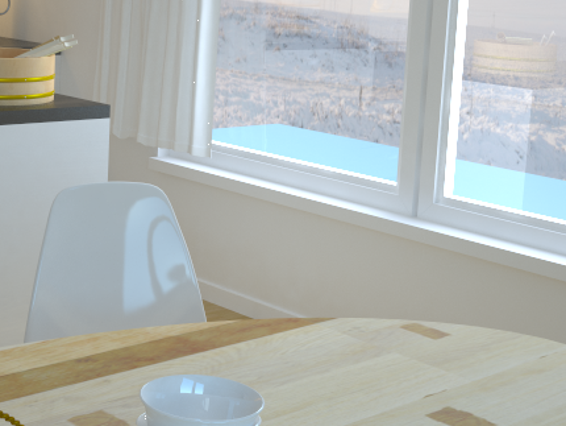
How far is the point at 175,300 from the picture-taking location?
2625 mm

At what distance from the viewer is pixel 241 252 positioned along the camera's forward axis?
4.67m

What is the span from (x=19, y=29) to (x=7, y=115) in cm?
258

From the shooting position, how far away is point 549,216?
374 cm

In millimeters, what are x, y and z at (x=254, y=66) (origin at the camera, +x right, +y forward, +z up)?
(-113, 4634, 585)

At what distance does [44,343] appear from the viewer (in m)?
2.04

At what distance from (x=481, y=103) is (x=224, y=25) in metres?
1.30

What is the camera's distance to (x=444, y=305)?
3968 millimetres

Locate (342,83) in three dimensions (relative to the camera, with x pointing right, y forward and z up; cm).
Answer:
(22, 430, 48)

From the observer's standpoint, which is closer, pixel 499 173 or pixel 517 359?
pixel 517 359

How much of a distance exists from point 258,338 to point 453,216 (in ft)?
6.38

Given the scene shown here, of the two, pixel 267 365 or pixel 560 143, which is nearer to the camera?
pixel 267 365

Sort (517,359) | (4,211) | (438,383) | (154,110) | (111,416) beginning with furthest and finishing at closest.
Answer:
(154,110)
(4,211)
(517,359)
(438,383)
(111,416)

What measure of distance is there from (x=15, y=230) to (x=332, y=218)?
4.28 ft

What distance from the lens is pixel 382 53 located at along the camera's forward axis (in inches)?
164

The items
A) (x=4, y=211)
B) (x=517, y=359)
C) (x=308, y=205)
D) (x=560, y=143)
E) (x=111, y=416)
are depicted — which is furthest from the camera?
(x=308, y=205)

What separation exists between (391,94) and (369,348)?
2142 millimetres

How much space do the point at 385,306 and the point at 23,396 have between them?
2.48 m

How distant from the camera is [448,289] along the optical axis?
155 inches

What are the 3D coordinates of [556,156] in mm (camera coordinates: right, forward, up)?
(859, 3698, 180)

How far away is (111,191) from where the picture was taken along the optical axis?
8.46ft

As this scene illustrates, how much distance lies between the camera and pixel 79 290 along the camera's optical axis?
255cm

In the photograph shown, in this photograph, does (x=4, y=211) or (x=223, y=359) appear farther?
(x=4, y=211)
